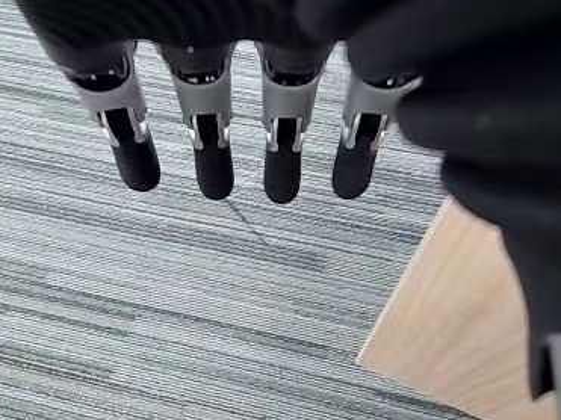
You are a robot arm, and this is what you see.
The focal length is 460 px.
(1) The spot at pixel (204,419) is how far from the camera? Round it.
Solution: 47 centimeters
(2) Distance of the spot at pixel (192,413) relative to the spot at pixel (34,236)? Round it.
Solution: 32 centimeters
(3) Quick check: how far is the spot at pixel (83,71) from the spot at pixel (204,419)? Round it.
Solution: 45 centimeters
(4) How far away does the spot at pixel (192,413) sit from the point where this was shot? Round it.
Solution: 47 centimeters
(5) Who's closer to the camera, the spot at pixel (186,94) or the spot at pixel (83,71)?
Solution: the spot at pixel (83,71)
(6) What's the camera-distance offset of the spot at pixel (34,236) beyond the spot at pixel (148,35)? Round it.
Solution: 52 centimeters
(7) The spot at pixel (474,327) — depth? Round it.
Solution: 32 centimeters
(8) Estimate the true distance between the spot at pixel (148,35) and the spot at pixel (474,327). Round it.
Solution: 31 centimeters
